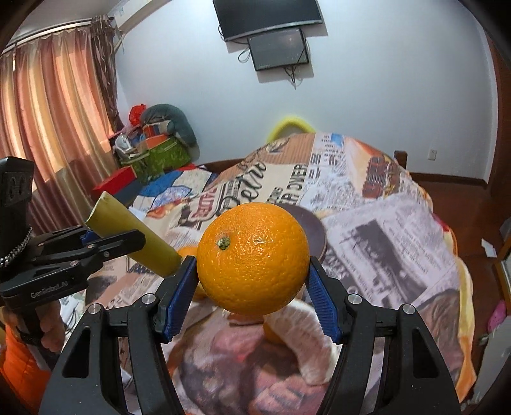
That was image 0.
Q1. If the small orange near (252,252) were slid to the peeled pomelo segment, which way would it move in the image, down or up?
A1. down

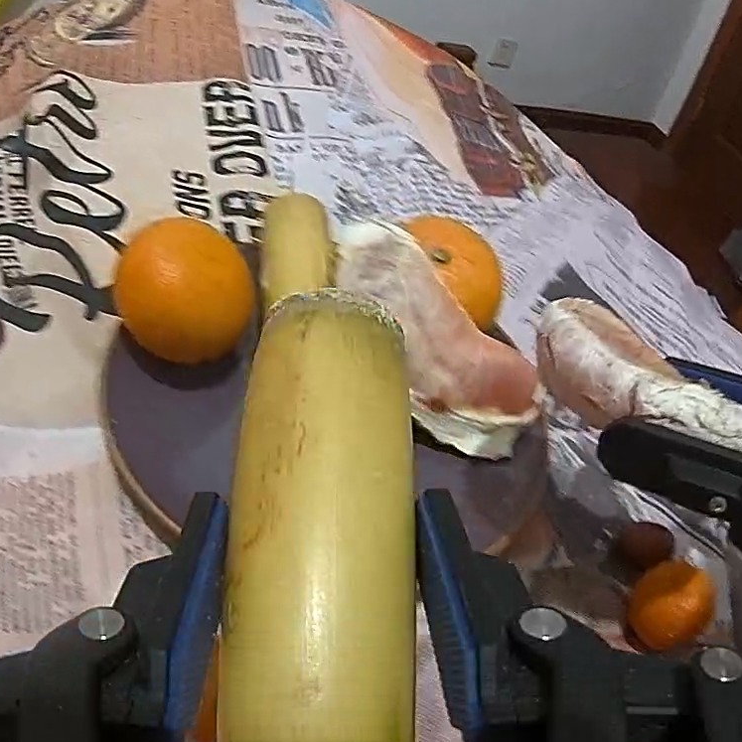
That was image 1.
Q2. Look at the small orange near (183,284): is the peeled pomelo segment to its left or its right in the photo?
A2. right

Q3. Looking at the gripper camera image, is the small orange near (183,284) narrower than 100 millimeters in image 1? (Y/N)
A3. Y.

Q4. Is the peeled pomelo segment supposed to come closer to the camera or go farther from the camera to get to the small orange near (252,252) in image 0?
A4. closer

